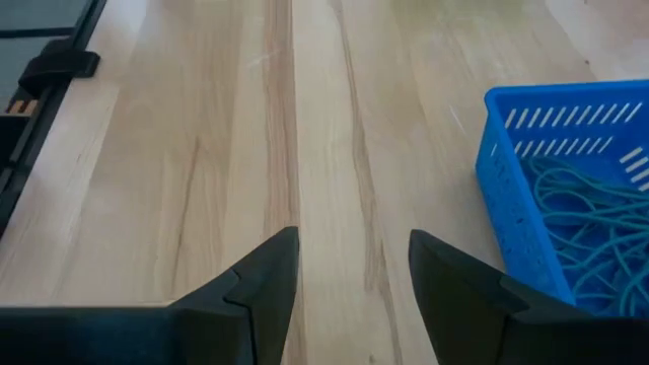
how far forward must the claw go to be level with the blue basket seen at (578, 123)
A: 51 millimetres B: 93 millimetres
Answer:
B: 93 millimetres
Find the left/right offset of the blue basket seen at (578, 123) relative to the tips of the gripper.
A: left 135 millimetres B: right 135 millimetres
Answer:
B: right 135 millimetres
In the gripper's own coordinates, how far up or down is the blue basket seen at (578, 123) from its approach axis?
A: up 22 millimetres B: down 22 millimetres
Answer:
A: up 22 millimetres
